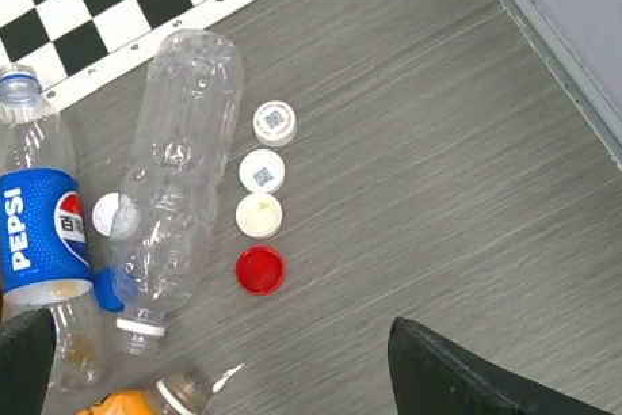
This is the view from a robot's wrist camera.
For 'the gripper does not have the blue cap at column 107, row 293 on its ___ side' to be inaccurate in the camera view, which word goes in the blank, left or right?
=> left
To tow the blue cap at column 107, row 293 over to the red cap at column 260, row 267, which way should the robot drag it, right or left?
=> right
